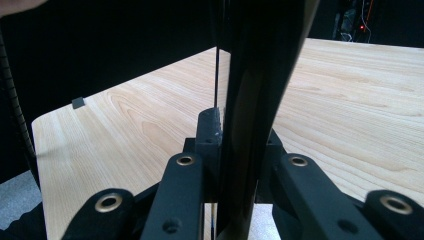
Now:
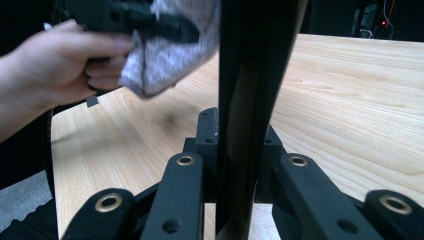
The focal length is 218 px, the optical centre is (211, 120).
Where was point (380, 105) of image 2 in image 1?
[364, 105]
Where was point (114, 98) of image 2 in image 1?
[101, 99]
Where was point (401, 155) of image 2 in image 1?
[385, 152]
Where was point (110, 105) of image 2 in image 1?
[98, 107]
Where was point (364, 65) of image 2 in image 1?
[348, 67]
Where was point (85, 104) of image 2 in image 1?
[70, 106]
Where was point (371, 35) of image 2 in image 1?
[351, 38]
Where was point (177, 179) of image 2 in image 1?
on the gripper
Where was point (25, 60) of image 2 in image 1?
moved
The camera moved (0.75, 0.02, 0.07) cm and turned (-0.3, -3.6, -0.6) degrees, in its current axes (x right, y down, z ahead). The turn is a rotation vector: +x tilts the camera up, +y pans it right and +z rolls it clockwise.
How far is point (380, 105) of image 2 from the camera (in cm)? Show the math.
Match in image 1: (364, 105)
Lens distortion: small
Corrected for the turn = (364, 105) rotated by (0.3, 3.6, 0.6) degrees = (386, 105)
Disparity in x = 386 − 380 = 6 px, too small to triangulate
Depth by eye ≈ 25.9 cm
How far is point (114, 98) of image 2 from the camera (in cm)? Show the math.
Match in image 1: (101, 99)
Lens distortion: small
Corrected for the turn = (101, 99) rotated by (0.3, 3.6, 0.6) degrees = (118, 97)
Disparity in x = 118 − 114 = 4 px, too small to triangulate
Depth by eye ≈ 42.5 cm
